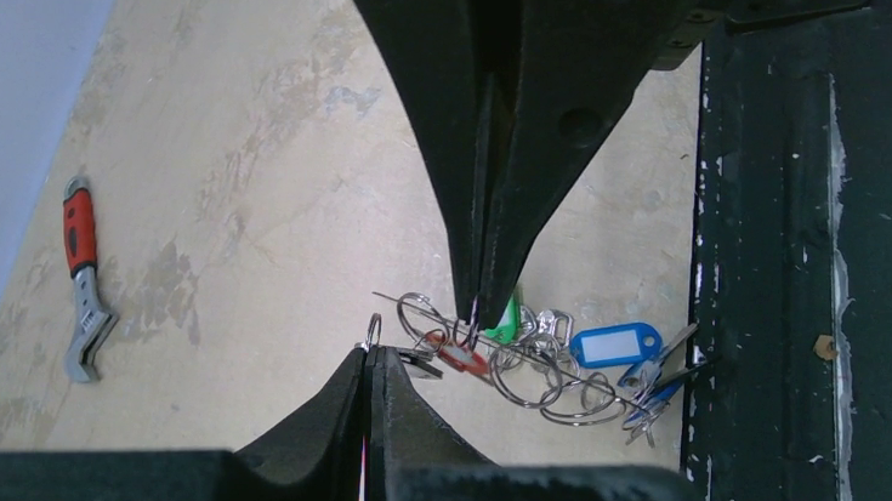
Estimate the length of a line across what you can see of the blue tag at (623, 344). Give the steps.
True size ≈ 4.6 cm
Edges: (572, 353), (660, 338)
Size in pixels = √((660 − 572)² + (353 − 338)²) = 89 px
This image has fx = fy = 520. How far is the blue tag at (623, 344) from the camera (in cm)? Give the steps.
Depth = focal length × true size ÷ size in pixels = 520 × 4.6 ÷ 89 = 26.9 cm
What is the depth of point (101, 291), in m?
0.52
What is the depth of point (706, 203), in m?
0.30
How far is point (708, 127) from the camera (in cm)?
30.9
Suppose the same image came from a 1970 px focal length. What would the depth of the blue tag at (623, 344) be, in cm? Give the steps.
Depth = focal length × true size ÷ size in pixels = 1970 × 4.6 ÷ 89 = 101.8 cm
